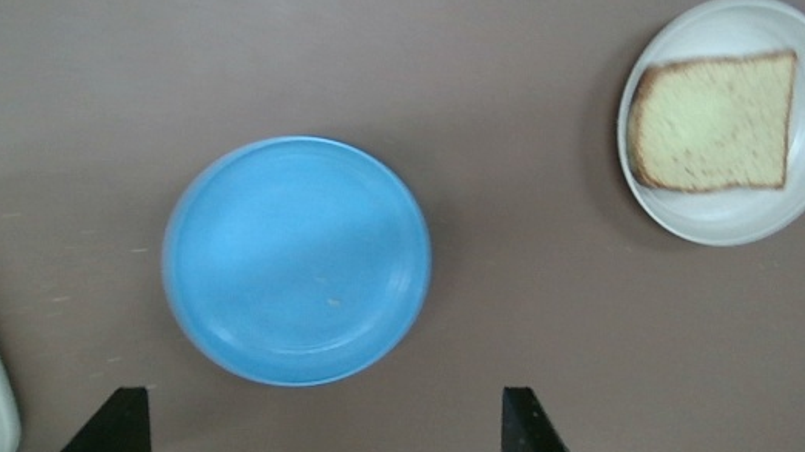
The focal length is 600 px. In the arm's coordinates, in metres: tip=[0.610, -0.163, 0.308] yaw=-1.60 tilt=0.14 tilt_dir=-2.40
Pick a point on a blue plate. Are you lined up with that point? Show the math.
Blue plate: pixel (296, 250)
Spot straight below the gripper: (314, 180)
Error right in the picture ≈ -0.015 m
Error up in the picture ≈ -0.055 m
Picture right, in the arm's axes = (cos(yaw), sin(yaw)) = (cos(-1.60), sin(-1.60)) = (-0.029, -1.000)
Picture up, in the arm's axes = (-sin(yaw), cos(yaw)) = (1.000, -0.029)
Move = error right · picture right + error up · picture up = -0.015 · (-0.029, -1.000) + (-0.055) · (1.000, -0.029) = (-0.055, 0.017) m
New position = tip + move = (0.610, -0.163) + (-0.055, 0.017) = (0.555, -0.146) m
Length of the move = √((-0.055)² + 0.017²) = 0.058 m
Lined up (within 0.02 m)? 0.058 ≥ 0.02, so no
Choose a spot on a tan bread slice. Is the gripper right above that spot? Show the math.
Tan bread slice: pixel (708, 121)
Spot straight below the gripper: (314, 180)
Error right in the picture ≈ 0.317 m
Error up in the picture ≈ 0.039 m
Picture right, in the arm's axes = (cos(yaw), sin(yaw)) = (cos(-1.60), sin(-1.60)) = (-0.029, -1.000)
Picture up, in the arm's axes = (-sin(yaw), cos(yaw)) = (1.000, -0.029)
Move = error right · picture right + error up · picture up = 0.317 · (-0.029, -1.000) + 0.039 · (1.000, -0.029) = (0.030, -0.318) m
New position = tip + move = (0.610, -0.163) + (0.030, -0.318) = (0.640, -0.481) m
Length of the move = √(0.030² + (-0.318)²) = 0.319 m
Lined up (within 0.02 m)? 0.319 ≥ 0.02, so no
